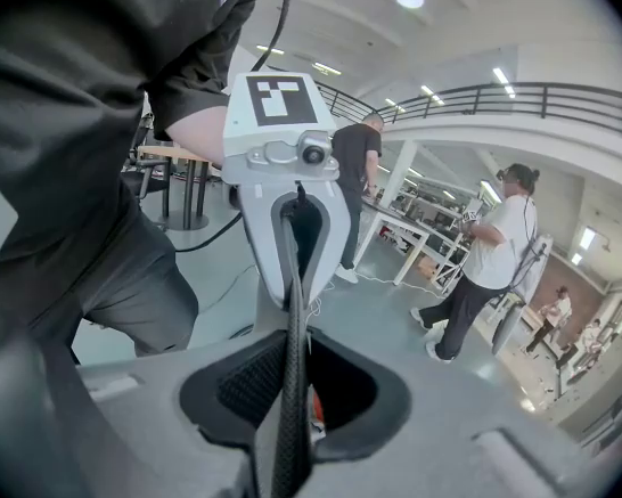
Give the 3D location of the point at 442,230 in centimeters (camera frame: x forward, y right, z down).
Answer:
(229.0, 200.2, -26.4)

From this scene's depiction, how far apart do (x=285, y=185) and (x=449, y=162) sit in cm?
498.6

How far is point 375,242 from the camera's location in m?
2.957

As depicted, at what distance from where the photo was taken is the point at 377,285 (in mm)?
1626

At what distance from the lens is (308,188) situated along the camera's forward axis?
0.154 m

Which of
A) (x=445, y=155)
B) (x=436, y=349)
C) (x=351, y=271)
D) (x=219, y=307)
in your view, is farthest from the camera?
(x=445, y=155)

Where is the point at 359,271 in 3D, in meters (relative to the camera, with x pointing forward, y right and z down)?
(1.741, 0.497, 0.234)

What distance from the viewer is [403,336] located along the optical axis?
1104 mm

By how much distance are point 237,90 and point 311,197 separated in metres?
0.115

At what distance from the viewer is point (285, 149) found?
0.437 ft

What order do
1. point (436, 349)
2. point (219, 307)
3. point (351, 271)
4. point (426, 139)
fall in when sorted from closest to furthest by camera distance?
point (219, 307) < point (436, 349) < point (351, 271) < point (426, 139)

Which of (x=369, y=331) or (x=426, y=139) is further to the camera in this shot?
(x=426, y=139)

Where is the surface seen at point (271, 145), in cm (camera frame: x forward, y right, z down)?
(12.8, -3.2, -8.7)

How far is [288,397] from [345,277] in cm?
149.9

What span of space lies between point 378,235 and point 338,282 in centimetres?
247.1

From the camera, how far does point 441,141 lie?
2220mm

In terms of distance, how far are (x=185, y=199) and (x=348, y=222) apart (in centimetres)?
152.1

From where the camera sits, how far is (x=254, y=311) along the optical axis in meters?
0.897

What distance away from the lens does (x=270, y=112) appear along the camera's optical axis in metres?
0.115

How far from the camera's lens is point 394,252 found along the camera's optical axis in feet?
9.391

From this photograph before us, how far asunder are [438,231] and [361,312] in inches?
81.20

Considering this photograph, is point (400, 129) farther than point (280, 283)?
Yes

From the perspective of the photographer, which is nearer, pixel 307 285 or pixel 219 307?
pixel 307 285
